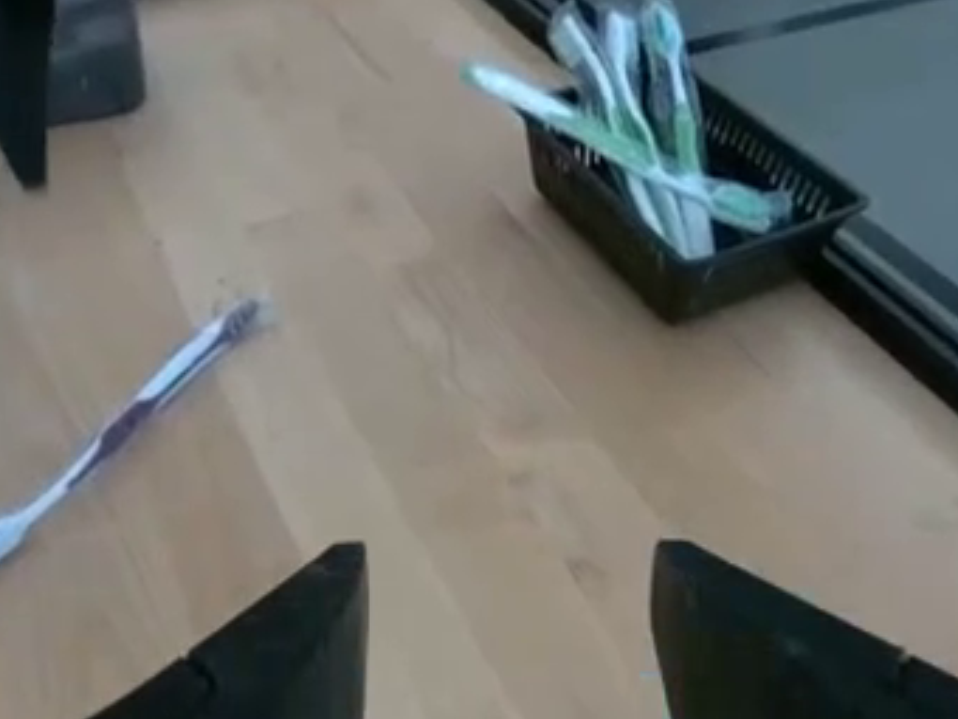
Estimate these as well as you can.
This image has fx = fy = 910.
**Question:** In order to align with the toothbrush near (4,531), should the arm translate left or right?
**Answer:** left

**Question:** How far should you strafe to line up with the black bin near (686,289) (m)? Use signs: + is right.
**Answer:** +0.115

**Question:** Tell me whether the jaws would still fall short of the black bin once pushed 0.14m along their axis.
**Answer:** yes

**Question:** What's the distance to the toothbrush near (4,531) from the camera position (m)?
**Answer:** 0.361

